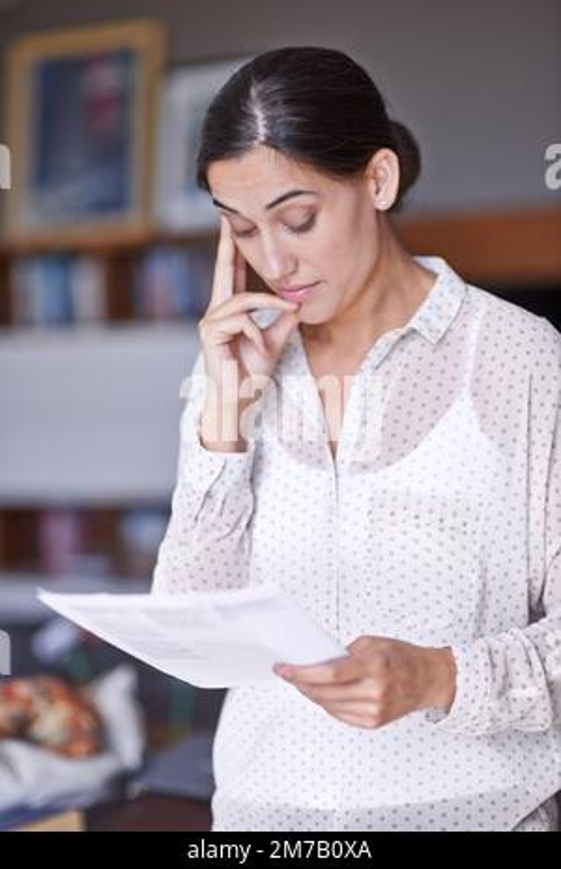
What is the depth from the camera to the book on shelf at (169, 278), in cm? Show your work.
Edges: (134, 282), (211, 282)
Actual span parallel to the image plane ≈ 20.9 cm
Span in the image = 211 - 134 = 77 px
Focal length ≈ 1180 px
Distance from the camera = focal length × actual span / span in the image = 1180 × 20.9 / 77 = 320.3 cm
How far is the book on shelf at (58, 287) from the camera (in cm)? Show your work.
Edges: (10, 289), (105, 289)
Actual span parallel to the image plane ≈ 26.1 cm
Span in the image = 105 - 10 = 95 px
Distance from the camera = focal length × actual span / span in the image = 1180 × 26.1 / 95 = 324.2 cm
